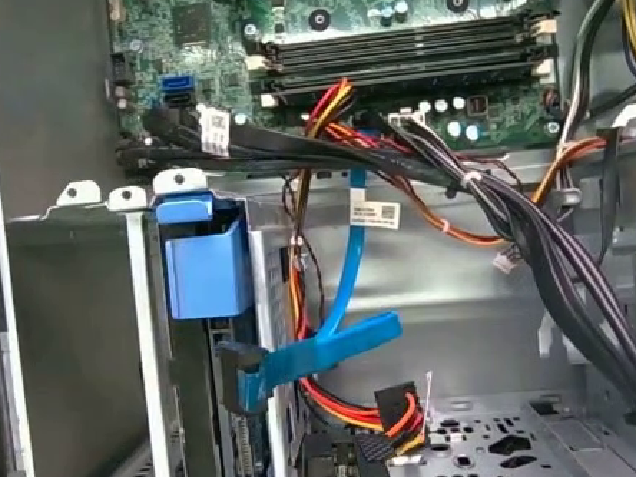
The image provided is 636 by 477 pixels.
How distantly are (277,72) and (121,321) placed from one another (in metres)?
0.160

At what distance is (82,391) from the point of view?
24.9 cm

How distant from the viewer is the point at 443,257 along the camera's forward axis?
0.329m

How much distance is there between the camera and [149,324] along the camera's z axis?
18.4 cm

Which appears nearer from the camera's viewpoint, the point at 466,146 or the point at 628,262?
the point at 628,262

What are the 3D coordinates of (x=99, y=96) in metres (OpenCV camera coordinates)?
(-0.115, -0.075, 0.296)

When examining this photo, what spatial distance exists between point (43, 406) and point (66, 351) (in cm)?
3.1

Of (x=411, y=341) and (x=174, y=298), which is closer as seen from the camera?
(x=174, y=298)

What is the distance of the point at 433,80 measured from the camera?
0.951 ft

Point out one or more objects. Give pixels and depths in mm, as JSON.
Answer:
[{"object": "disk", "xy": [202, 270], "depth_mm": 180}]

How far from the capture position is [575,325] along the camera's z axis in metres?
0.202

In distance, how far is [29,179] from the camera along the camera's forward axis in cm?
21.6

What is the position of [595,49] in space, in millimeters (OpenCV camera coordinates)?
(150, -102, 308)

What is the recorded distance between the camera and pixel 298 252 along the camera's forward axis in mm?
264

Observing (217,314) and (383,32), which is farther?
(383,32)

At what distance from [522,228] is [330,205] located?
121 mm

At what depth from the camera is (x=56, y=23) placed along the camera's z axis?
25.6 cm

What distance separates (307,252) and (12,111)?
0.151 meters
